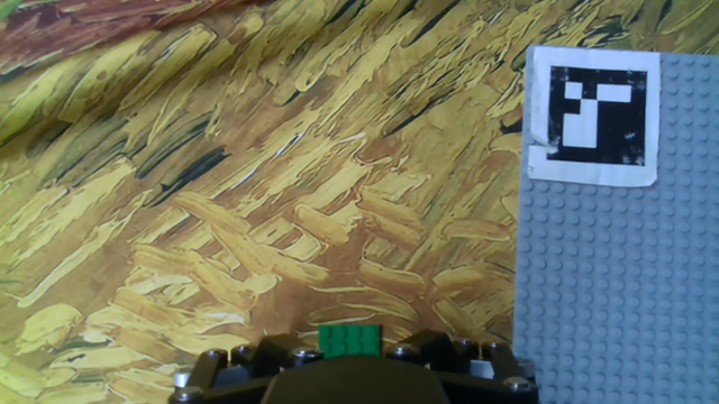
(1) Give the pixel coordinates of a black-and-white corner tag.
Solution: (593, 110)
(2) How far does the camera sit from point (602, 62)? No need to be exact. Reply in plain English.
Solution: Along the camera's viewing axis, point (602, 62) is 11 inches out.
